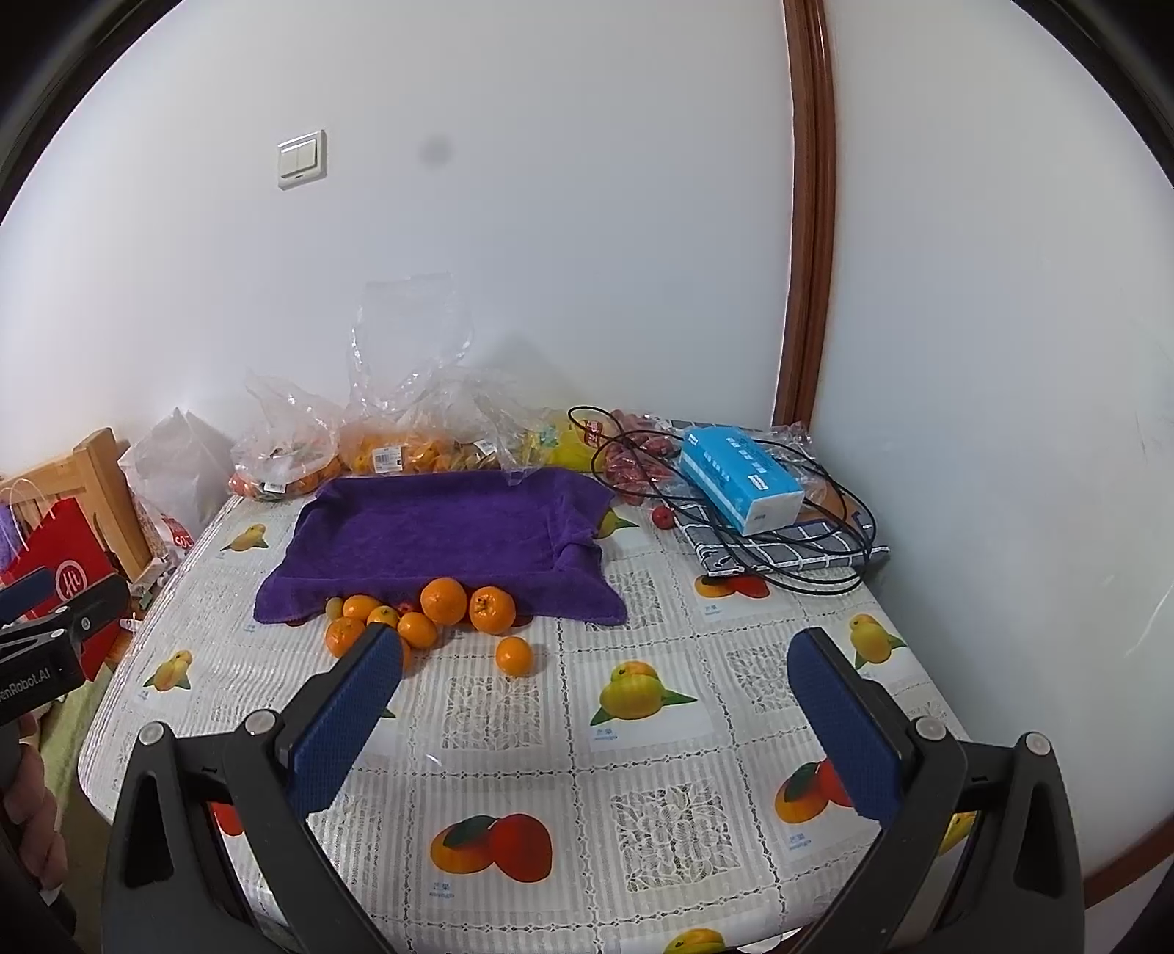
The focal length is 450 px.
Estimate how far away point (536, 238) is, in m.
0.582
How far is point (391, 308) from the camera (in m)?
0.485
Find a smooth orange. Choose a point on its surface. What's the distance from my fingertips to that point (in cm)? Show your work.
Where the fingertips would meet: pixel (599, 623), depth ≈ 12.9 cm
Smooth orange: pixel (491, 607), depth ≈ 38.2 cm
Forward = object depth - fingertip depth = 38.2 - 12.9 = 25.3 cm
Right of the fingertips ≈ -9.3 cm
Down from the fingertips ≈ 5.9 cm
Distance = sqrt(forward^2 + right^2 + down^2) = sqrt(25.3^2 + (-9.3)^2 + 5.9^2) = 27.6 cm
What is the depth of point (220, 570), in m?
0.437
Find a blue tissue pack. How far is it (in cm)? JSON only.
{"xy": [743, 481], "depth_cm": 49.7}
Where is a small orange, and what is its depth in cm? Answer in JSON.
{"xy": [442, 601], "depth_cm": 37.3}
